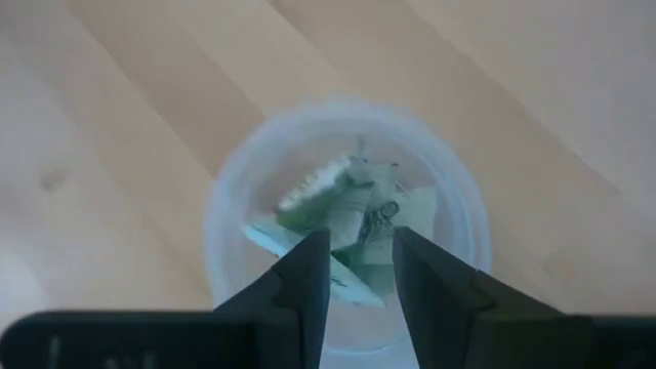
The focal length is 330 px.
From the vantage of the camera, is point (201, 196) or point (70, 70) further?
point (70, 70)

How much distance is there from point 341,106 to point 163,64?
114 millimetres

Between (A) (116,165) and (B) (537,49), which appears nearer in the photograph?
(B) (537,49)

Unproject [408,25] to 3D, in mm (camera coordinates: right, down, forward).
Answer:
(41, -80, 166)

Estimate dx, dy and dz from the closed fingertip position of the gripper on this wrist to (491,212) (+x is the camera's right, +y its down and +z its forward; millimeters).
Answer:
(67, -5, 47)

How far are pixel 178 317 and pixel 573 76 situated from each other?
183mm

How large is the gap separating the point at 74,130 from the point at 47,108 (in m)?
0.028

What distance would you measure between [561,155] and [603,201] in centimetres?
2.6

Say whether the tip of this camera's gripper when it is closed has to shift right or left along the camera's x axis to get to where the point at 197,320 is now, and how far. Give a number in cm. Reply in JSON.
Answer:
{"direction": "left", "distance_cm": 2.4}

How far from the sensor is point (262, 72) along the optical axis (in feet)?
0.603

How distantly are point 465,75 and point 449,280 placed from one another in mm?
125

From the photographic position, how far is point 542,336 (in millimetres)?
40

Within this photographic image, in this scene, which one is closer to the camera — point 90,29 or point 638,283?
point 638,283

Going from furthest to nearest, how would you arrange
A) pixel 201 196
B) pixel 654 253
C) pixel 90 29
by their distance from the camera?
pixel 90 29, pixel 201 196, pixel 654 253

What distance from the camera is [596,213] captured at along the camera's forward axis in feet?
0.478

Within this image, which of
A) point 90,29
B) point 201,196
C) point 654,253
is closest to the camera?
point 654,253

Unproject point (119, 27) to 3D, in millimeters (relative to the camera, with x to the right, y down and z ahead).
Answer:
(-130, -99, 207)

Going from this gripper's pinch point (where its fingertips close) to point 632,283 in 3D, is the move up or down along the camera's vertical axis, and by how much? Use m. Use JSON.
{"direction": "down", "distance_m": 0.024}

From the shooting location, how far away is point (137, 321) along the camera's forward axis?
0.034m

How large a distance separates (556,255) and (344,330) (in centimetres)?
10.5

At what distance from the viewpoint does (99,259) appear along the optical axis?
205 millimetres

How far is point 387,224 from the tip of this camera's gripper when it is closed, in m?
0.029

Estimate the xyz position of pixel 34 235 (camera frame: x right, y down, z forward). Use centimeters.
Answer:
(-19.3, 3.4, 21.7)

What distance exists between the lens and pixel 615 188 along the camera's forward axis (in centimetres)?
14.4

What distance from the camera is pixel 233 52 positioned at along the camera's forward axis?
0.188 meters

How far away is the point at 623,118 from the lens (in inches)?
5.68

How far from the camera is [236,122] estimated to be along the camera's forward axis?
0.187m
